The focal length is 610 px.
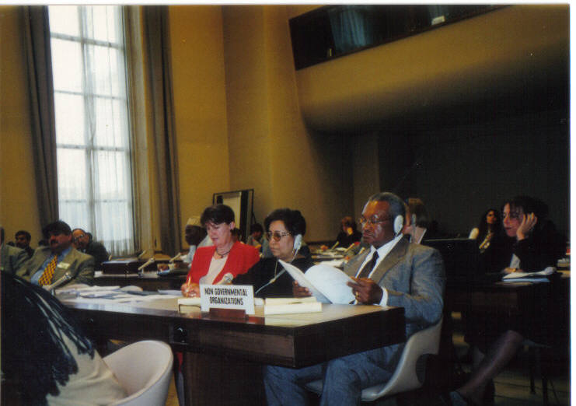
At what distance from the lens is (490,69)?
833cm

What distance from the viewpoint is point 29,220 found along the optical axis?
906 centimetres

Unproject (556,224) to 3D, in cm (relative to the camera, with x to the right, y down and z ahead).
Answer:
(422, 34, 963)

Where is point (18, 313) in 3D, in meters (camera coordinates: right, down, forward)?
(-0.59, 0.24, 1.34)

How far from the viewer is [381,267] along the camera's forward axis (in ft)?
8.12

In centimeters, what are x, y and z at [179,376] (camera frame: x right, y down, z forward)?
(-45, 72, 254)

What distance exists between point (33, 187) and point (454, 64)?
6.38 meters

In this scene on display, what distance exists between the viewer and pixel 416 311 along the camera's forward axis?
2.18 meters

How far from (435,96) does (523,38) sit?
163 centimetres

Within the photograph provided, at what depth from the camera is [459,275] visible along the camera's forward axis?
11.2ft

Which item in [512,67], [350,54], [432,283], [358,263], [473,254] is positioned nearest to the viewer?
[432,283]

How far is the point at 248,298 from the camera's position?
6.31 ft

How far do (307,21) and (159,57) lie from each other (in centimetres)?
258

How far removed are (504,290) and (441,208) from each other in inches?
320

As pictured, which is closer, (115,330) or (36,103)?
(115,330)

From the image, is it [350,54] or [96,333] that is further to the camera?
[350,54]

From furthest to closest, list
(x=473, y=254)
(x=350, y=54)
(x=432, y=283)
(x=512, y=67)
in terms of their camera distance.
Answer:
(x=350, y=54), (x=512, y=67), (x=473, y=254), (x=432, y=283)

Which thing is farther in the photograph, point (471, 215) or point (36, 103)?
point (471, 215)

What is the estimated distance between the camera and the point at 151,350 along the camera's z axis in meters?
1.74

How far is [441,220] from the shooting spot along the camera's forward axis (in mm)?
11039

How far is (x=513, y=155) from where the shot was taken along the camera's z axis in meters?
10.2

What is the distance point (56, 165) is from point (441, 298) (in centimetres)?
819

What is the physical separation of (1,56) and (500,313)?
25.6 ft
